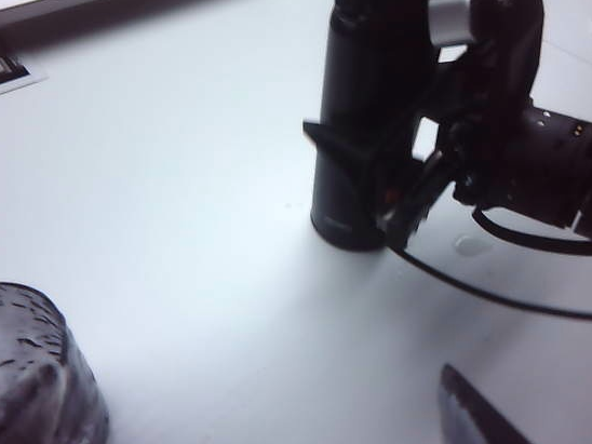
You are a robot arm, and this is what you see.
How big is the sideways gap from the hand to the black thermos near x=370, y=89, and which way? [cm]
5 right
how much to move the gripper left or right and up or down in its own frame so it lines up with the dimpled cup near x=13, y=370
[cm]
10 left; 8 down
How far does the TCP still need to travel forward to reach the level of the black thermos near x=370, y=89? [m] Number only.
0.19
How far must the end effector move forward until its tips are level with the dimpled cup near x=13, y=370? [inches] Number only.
3
